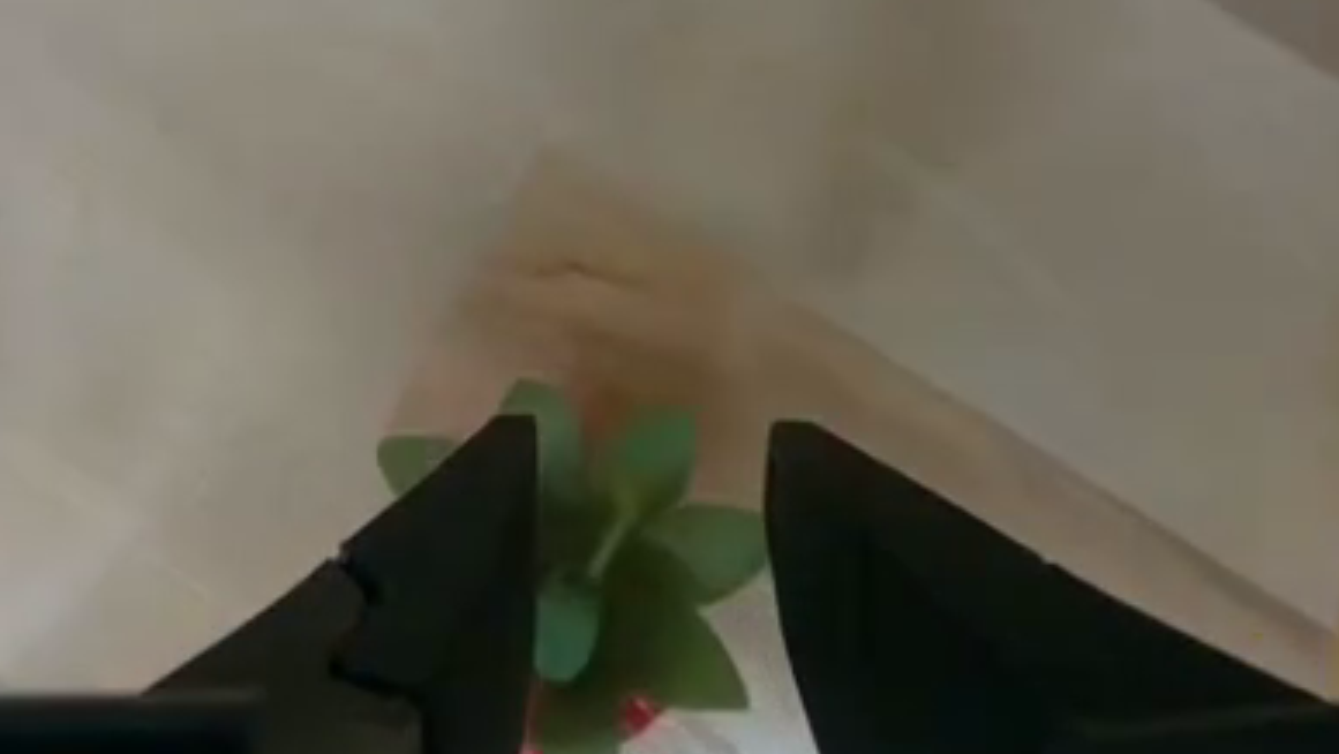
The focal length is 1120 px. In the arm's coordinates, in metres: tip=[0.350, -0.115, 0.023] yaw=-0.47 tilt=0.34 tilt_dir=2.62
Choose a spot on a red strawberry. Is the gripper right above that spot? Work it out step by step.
Red strawberry: pixel (600, 589)
Where the gripper would land: (694, 397)
Error right in the picture ≈ -0.004 m
Error up in the picture ≈ -0.013 m
Picture right, in the arm's axes = (cos(yaw), sin(yaw)) = (cos(-0.47), sin(-0.47)) = (0.892, -0.453)
Picture up, in the arm's axes = (-sin(yaw), cos(yaw)) = (0.453, 0.892)
Move = error right × picture right + error up × picture up = -0.004 × (0.892, -0.453) + (-0.013) × (0.453, 0.892) = (-0.009, -0.010) m
New position = tip + move = (0.350, -0.115) + (-0.009, -0.010) = (0.341, -0.125) m
Length of the move = √((-0.009)² + (-0.010)²) = 0.013 m
Lined up (within 0.02 m)? 0.013 < 0.02, so yes
